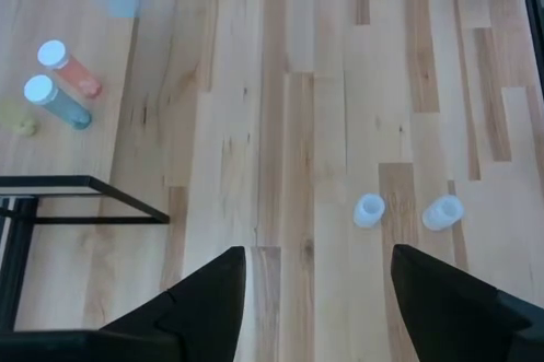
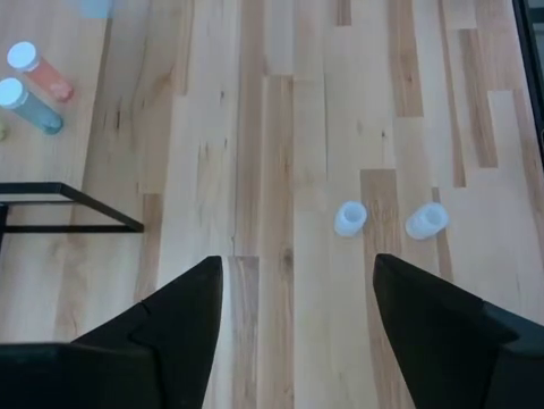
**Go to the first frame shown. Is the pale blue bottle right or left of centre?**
left

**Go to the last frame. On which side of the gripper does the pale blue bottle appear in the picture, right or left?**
left

